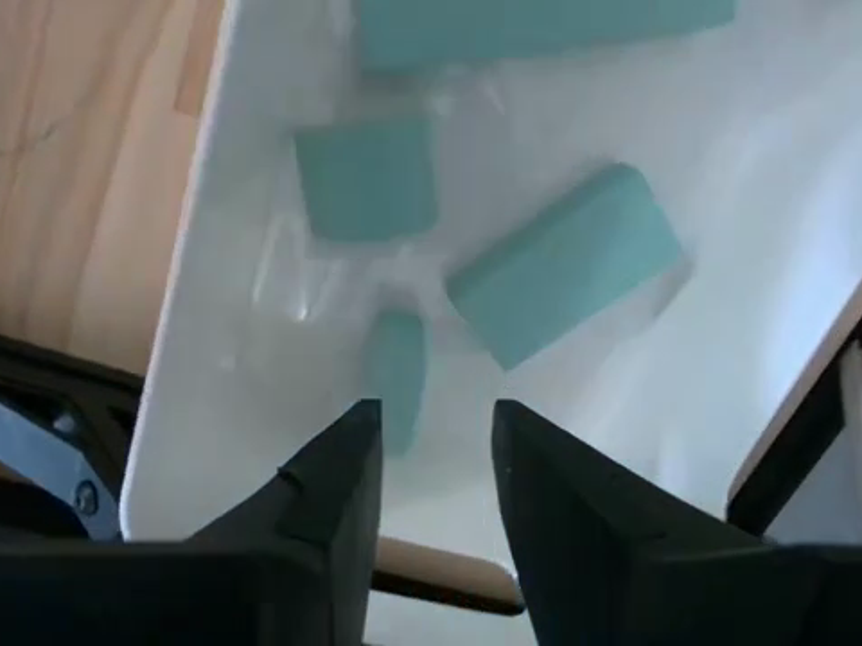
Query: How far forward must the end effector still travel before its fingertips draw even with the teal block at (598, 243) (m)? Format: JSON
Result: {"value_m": 0.073}
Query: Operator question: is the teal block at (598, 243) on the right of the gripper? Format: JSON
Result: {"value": true}
